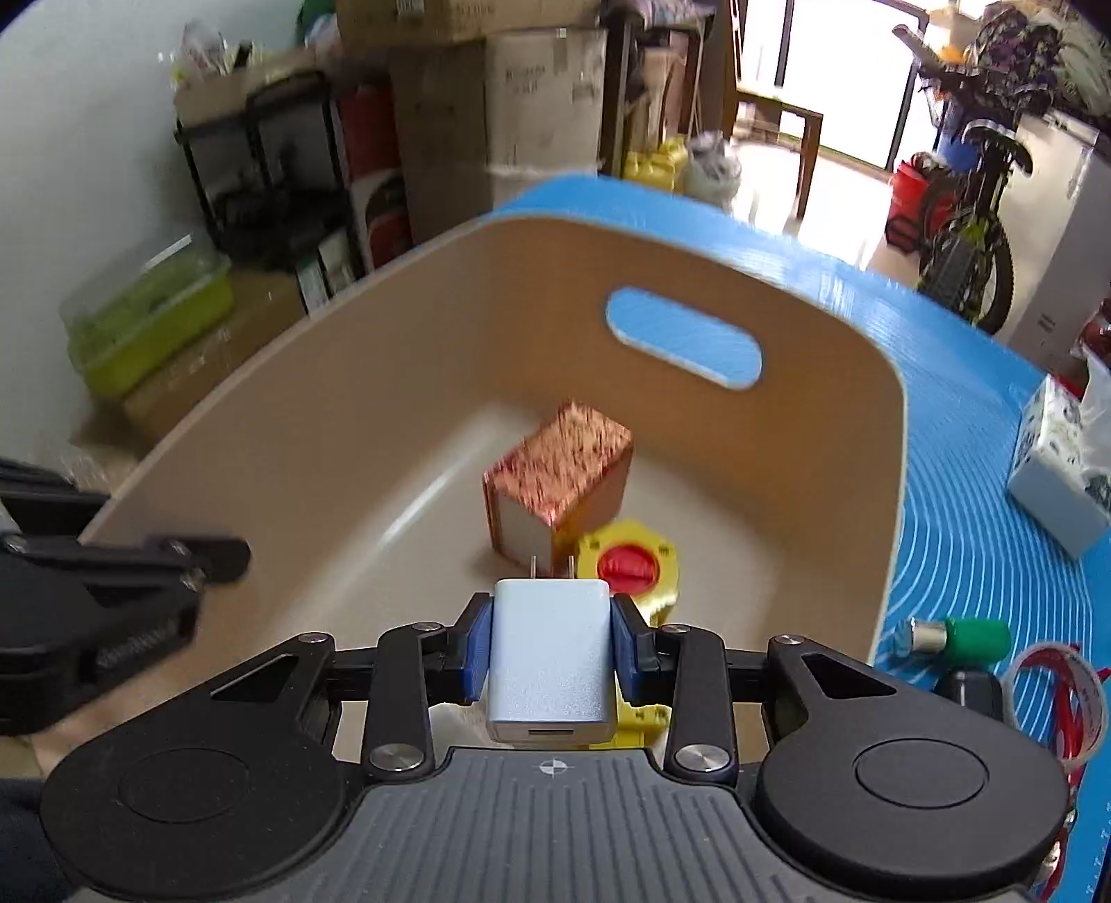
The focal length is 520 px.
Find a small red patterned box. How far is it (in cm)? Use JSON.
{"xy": [557, 487], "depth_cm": 21.2}
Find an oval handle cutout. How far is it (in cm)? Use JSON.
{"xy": [700, 343], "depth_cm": 36.3}
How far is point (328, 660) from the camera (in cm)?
8.3
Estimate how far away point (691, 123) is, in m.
1.528
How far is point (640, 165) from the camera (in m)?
1.263
